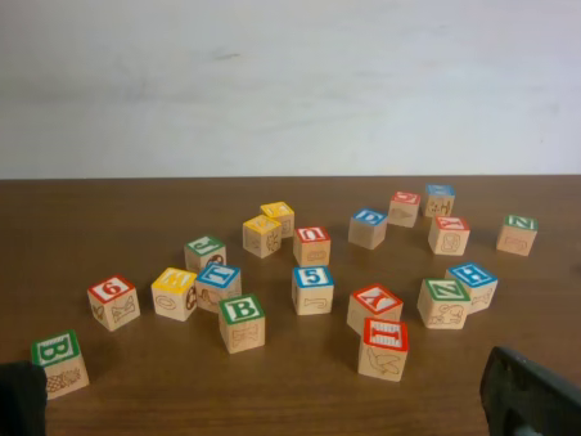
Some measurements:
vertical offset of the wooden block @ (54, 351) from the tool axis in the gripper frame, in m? down 0.130 meters
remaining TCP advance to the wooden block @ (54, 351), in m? about 0.153 meters
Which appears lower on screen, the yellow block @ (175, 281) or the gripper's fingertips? the gripper's fingertips
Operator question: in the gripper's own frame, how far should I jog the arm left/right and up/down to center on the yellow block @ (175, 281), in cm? left 6.5 centimeters, then down 12.3 centimeters
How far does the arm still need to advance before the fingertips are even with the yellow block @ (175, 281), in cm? about 23.3 centimeters
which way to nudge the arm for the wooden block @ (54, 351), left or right left
